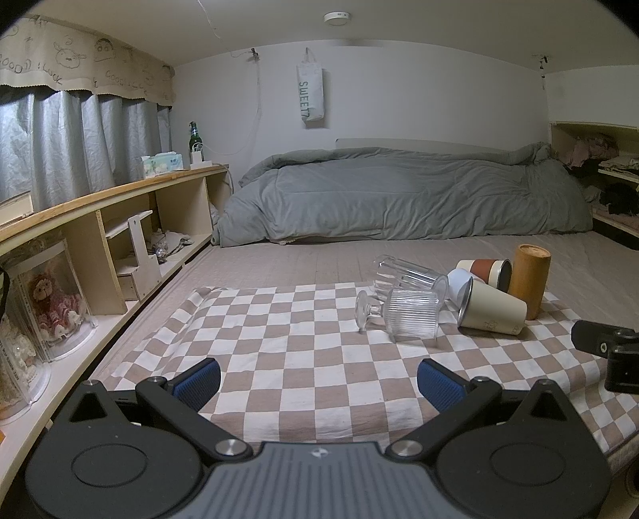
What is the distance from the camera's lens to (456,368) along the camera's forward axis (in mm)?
360

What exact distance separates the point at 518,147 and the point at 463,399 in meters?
1.917

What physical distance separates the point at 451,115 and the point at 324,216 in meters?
0.975

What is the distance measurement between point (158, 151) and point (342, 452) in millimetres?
1556

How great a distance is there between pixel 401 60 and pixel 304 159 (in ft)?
2.552

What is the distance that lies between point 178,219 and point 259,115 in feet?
2.179

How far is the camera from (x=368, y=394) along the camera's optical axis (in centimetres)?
33.8

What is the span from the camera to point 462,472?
0.158 ft

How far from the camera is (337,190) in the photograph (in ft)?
3.773

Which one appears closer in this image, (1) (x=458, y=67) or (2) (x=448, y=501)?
(2) (x=448, y=501)

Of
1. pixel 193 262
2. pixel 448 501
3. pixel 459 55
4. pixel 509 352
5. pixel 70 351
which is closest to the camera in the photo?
pixel 448 501

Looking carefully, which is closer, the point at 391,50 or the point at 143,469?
the point at 143,469

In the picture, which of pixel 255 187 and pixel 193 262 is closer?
pixel 193 262

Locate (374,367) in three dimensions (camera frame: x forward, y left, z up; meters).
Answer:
(0.381, -0.073, -0.101)

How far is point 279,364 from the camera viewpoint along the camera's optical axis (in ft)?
1.314

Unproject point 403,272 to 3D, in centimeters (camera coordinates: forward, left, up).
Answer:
(49.8, -14.5, 3.3)

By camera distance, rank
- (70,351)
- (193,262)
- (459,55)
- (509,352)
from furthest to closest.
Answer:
(459,55) → (193,262) → (70,351) → (509,352)

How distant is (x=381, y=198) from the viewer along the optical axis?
113.8 centimetres

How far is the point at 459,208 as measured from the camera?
1.148 metres

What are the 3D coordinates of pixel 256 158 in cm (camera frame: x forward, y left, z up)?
(139.1, 31.7, 67.5)

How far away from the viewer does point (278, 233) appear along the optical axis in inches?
44.20

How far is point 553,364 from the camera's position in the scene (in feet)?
1.077

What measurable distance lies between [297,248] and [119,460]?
106.6 centimetres
